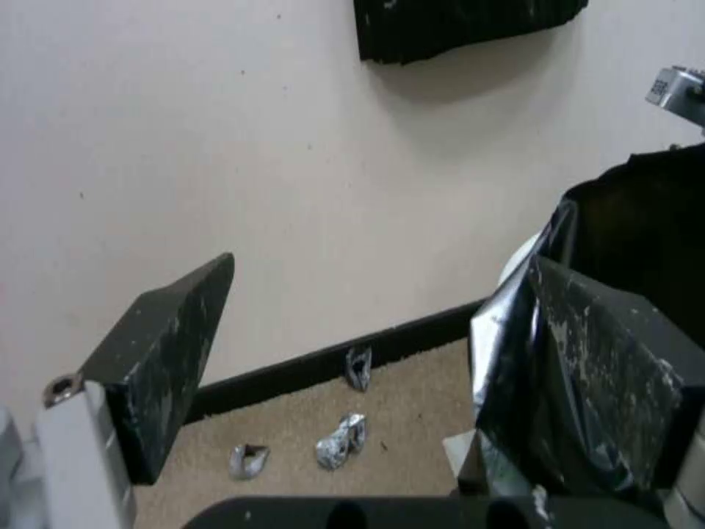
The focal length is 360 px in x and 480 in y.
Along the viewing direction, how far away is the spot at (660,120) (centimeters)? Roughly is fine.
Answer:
58 centimeters
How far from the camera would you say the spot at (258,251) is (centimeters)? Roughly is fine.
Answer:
58 centimeters
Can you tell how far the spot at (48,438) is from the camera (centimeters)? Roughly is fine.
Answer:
6 centimeters
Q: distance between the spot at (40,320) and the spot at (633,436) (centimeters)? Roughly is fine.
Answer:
74 centimeters
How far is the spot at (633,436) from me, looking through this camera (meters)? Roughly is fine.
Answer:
0.08 meters
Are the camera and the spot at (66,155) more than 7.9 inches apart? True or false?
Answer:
true
